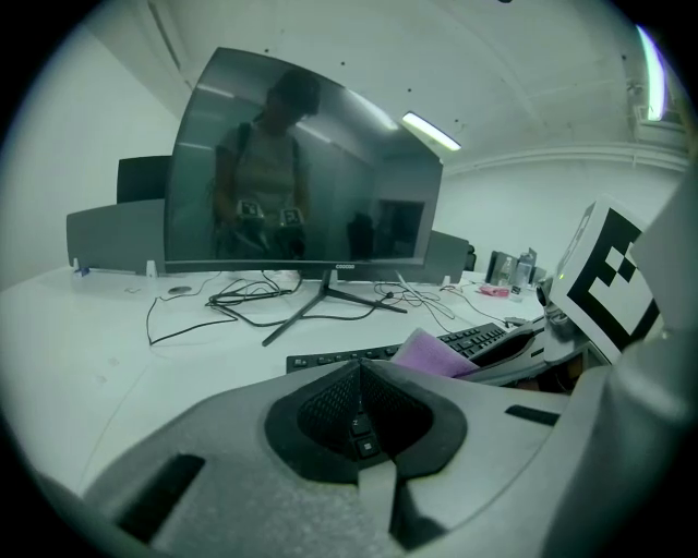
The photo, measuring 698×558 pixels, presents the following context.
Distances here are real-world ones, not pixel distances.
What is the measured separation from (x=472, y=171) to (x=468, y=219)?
1055mm

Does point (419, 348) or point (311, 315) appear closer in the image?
point (419, 348)

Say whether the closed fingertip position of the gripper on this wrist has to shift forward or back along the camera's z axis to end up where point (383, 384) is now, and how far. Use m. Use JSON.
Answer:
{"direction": "back", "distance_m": 0.032}

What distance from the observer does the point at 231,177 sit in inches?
6.81

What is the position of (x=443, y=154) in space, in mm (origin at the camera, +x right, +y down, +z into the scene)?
(1950, -2740, 2862)

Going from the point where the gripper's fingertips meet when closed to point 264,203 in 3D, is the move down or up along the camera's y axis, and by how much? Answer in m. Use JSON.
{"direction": "up", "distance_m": 0.164}

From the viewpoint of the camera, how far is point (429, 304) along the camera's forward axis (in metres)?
0.489

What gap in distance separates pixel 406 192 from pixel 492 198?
3403mm

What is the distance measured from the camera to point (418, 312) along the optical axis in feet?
1.389

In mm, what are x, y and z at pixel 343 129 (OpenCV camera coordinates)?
(-21, -266, 233)

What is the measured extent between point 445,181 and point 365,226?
4189mm

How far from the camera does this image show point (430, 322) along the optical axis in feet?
1.215

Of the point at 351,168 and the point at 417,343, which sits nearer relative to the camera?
the point at 417,343

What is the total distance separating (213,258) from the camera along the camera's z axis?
0.193 m

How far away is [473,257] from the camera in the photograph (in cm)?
261.9

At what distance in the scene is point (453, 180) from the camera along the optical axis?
120.72 inches

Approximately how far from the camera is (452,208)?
3182 millimetres

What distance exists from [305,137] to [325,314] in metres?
0.330

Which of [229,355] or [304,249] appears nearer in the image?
[229,355]

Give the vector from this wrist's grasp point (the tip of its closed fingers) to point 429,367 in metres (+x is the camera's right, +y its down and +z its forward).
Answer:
(0.062, 0.030, 0.025)

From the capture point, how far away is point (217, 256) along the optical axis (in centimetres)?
19.6

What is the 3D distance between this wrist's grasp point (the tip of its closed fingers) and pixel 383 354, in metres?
0.104

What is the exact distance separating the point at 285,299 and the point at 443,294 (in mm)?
574

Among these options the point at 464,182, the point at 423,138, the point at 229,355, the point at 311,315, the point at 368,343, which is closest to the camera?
the point at 229,355

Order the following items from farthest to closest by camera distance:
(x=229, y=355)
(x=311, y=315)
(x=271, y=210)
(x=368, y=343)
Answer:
(x=311, y=315) > (x=368, y=343) > (x=271, y=210) > (x=229, y=355)

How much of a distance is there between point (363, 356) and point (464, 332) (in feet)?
0.681

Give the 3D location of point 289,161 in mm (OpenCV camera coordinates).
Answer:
(-98, -177, 210)
